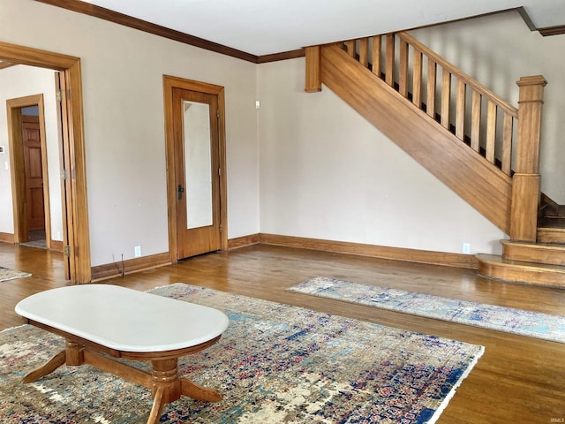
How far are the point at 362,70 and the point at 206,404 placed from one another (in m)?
4.64

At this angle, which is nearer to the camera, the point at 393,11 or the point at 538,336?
the point at 538,336

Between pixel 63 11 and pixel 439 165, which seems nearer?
pixel 63 11

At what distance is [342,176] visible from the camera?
6.05 meters

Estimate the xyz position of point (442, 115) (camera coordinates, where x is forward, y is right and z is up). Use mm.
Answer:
(5152, 1873, 1130)

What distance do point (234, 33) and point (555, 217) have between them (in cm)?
444

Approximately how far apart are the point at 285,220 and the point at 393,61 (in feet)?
8.76

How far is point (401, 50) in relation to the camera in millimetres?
5402

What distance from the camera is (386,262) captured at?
549cm

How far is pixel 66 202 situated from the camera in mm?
4508

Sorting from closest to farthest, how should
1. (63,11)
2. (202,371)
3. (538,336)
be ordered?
(202,371), (538,336), (63,11)

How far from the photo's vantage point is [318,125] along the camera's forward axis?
244 inches

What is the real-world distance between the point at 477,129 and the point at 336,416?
3.89 meters

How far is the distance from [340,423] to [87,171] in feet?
11.9

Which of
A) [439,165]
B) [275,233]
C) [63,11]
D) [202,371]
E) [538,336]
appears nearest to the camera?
[202,371]

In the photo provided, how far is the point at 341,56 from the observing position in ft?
19.1

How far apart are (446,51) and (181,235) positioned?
4.12 m

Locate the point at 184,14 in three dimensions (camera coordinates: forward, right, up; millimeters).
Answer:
(4664, -1032, 2088)

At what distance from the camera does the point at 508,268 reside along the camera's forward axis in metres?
4.46

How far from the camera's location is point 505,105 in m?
4.65

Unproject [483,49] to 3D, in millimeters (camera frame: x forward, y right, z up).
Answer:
(5430, 2474, 1995)

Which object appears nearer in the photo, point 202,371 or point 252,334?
point 202,371

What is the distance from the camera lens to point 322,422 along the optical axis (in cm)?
202
